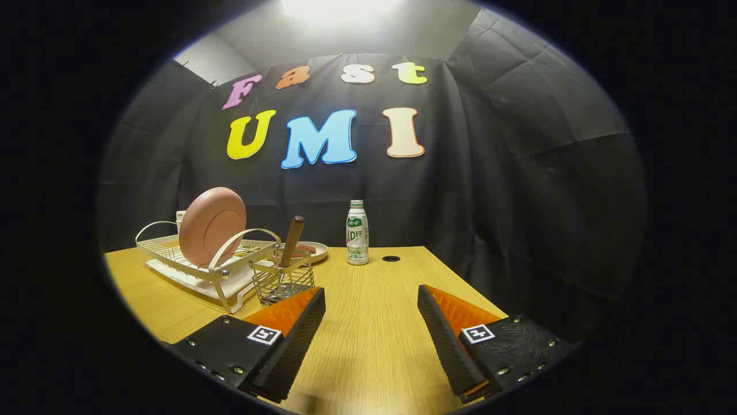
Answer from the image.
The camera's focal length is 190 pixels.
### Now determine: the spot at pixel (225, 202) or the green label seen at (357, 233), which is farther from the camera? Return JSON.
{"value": "green label seen at (357, 233)"}

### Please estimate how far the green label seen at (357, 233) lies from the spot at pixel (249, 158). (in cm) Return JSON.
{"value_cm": 72.4}

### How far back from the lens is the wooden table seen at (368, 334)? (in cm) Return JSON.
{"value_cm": 20.1}

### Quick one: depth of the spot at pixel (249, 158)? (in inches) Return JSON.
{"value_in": 29.2}

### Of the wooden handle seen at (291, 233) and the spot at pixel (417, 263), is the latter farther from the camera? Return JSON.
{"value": true}

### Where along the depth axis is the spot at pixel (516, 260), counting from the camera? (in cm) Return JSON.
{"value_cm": 51.1}

